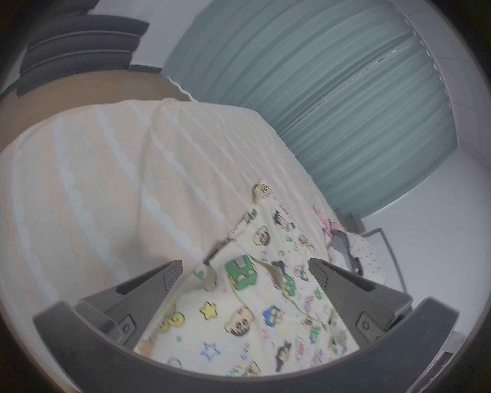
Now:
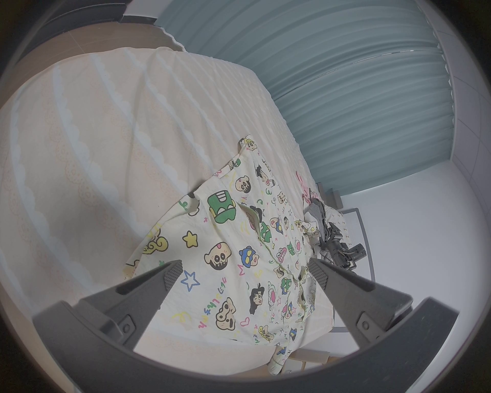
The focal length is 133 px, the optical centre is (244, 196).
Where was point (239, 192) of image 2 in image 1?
[258, 246]
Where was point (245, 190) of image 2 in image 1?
[265, 243]
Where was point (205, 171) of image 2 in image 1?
[220, 230]
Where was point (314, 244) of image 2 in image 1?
hidden
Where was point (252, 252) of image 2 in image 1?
[276, 310]
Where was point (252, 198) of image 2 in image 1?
[272, 251]
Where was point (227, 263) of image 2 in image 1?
[249, 328]
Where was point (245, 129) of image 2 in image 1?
[257, 174]
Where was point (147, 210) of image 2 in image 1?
hidden
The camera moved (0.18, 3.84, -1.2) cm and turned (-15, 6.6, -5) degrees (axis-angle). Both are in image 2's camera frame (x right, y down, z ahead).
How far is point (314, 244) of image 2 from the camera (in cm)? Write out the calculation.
In image 1: hidden, so can't triangulate
Depth by eye ≈ 56.7 cm
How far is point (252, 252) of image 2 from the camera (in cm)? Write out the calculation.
In image 1: (276, 310)
Lens distortion: too large to triangulate
Depth by eye ≈ 24.2 cm
